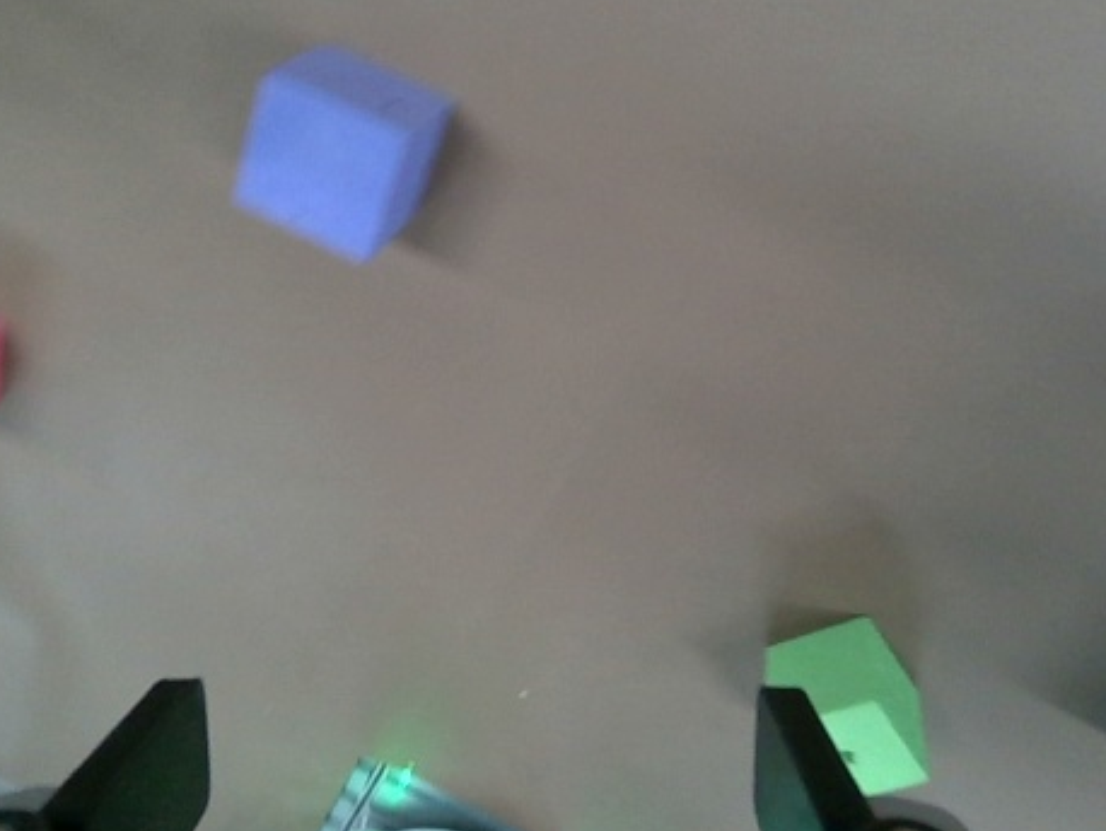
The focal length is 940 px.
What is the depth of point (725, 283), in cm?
42.5
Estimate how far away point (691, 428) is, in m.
0.464
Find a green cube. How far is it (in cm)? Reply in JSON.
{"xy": [848, 670], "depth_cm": 46.7}
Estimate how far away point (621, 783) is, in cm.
59.4
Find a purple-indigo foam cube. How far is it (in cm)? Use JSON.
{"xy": [344, 134], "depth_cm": 36.4}
